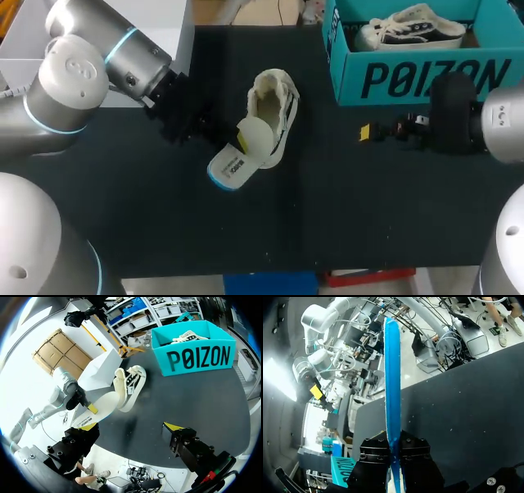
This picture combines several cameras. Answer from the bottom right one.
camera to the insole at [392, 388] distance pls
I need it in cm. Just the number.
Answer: 7.4
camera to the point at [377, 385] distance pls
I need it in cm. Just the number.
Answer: 221.8
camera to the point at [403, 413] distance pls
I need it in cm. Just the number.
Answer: 28.9
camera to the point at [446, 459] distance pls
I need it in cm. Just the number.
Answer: 14.0
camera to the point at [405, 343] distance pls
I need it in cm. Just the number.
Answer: 202.7
